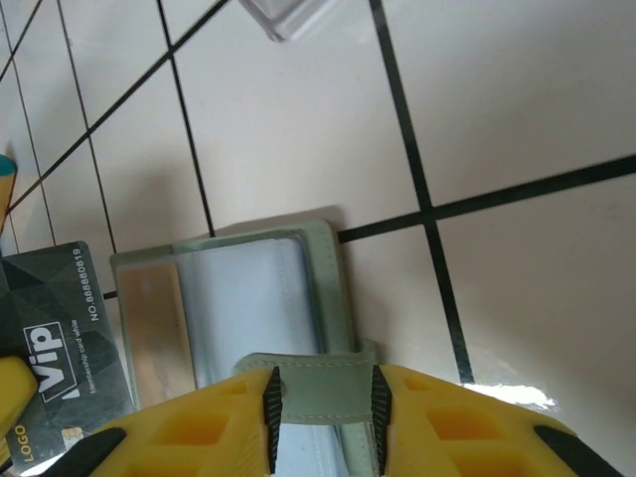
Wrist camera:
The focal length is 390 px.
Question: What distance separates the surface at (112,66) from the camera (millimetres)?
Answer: Depth: 210 millimetres.

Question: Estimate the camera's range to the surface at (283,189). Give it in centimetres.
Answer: 14.4 centimetres or so.

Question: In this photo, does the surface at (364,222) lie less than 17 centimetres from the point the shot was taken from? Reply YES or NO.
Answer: YES.

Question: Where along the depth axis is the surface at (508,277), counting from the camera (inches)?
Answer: 3.9 inches, roughly.

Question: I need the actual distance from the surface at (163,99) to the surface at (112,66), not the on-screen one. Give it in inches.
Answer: I get 2.1 inches.

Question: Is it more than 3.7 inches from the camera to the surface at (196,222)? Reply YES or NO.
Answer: YES.

